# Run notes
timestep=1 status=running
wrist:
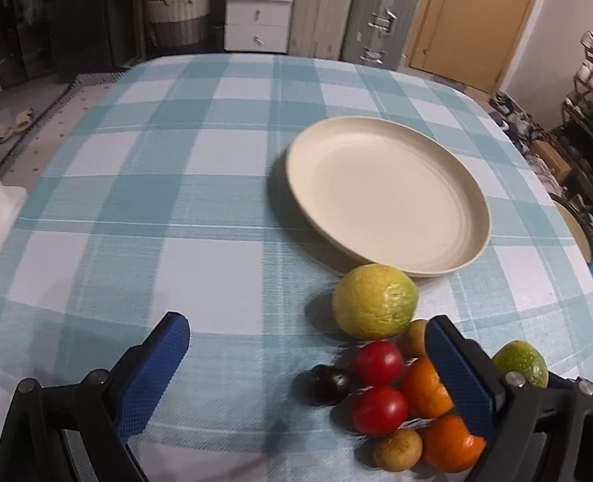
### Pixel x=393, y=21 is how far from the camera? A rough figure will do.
127 cm

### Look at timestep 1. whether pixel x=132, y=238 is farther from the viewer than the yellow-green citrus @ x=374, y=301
Yes

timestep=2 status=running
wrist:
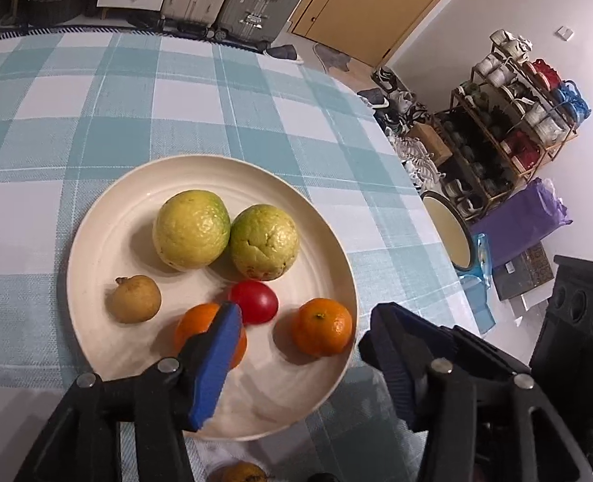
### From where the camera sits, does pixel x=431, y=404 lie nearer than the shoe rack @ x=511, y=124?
Yes

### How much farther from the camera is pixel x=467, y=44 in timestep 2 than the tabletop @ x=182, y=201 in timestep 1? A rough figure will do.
142 cm

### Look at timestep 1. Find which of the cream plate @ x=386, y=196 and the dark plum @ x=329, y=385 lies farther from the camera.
The cream plate

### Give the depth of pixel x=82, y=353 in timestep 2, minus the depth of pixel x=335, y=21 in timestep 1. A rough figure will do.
-120 cm

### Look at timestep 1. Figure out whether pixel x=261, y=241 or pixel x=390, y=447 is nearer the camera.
Pixel x=390, y=447

